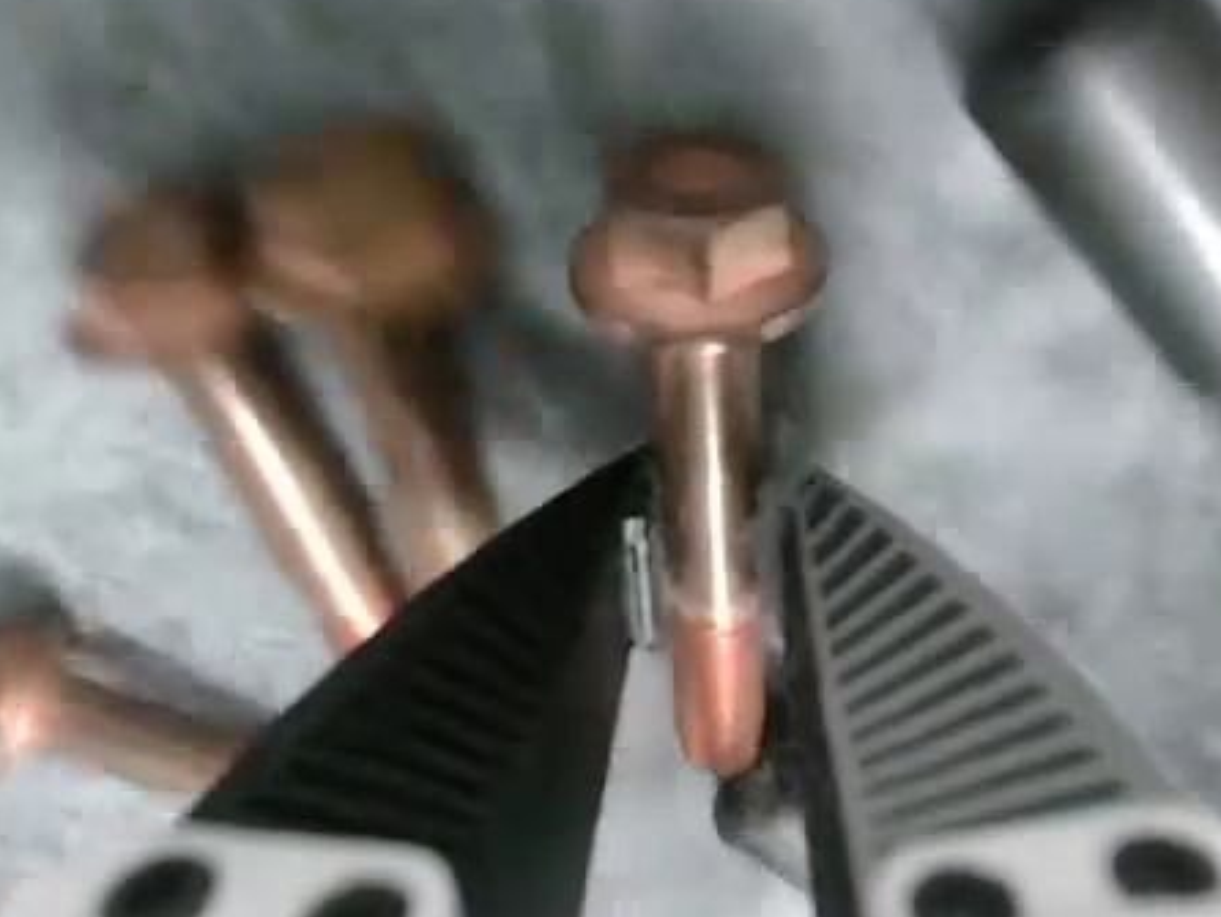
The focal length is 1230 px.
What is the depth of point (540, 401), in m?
0.126
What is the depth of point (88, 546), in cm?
14.0
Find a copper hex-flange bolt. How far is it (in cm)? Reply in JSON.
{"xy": [160, 296], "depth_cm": 11.1}
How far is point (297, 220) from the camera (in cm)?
10.7
